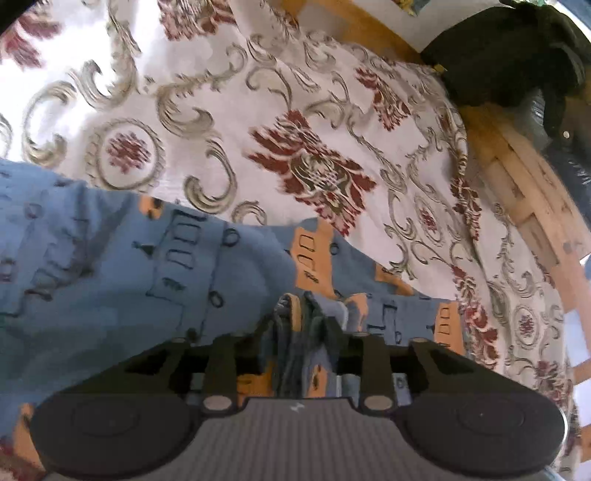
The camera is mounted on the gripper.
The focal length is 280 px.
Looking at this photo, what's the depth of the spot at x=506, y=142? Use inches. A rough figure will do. 21 in
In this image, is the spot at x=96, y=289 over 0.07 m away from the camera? Yes
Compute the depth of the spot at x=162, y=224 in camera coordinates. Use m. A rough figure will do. 0.14 m
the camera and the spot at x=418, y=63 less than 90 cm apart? Yes
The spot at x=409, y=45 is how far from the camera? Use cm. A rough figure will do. 57 cm
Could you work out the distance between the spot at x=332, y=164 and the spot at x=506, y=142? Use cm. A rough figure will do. 60 cm
